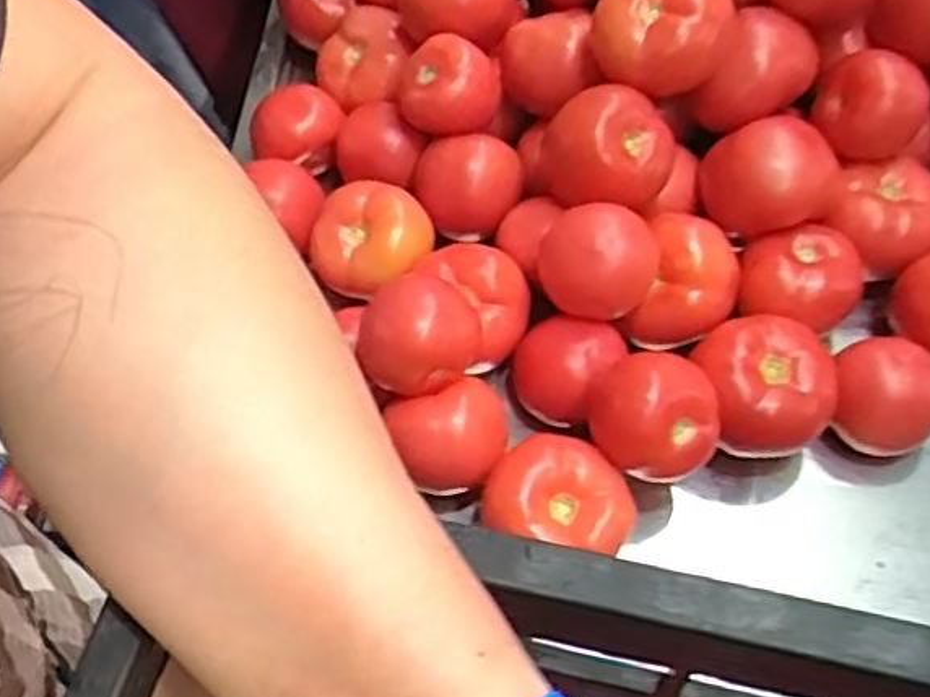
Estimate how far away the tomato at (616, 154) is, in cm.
56.7
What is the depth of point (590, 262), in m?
0.514
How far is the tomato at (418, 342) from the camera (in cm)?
52.4
